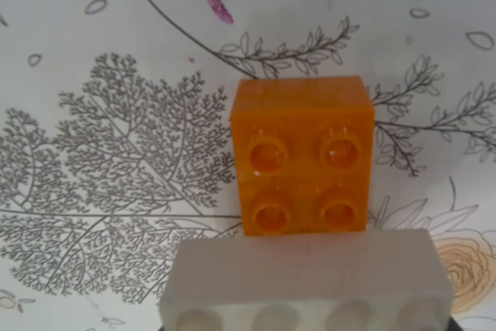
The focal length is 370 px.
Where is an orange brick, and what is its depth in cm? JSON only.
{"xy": [303, 122], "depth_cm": 7.6}
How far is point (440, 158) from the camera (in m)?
0.11
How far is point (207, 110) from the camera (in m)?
0.10
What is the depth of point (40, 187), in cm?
10.4
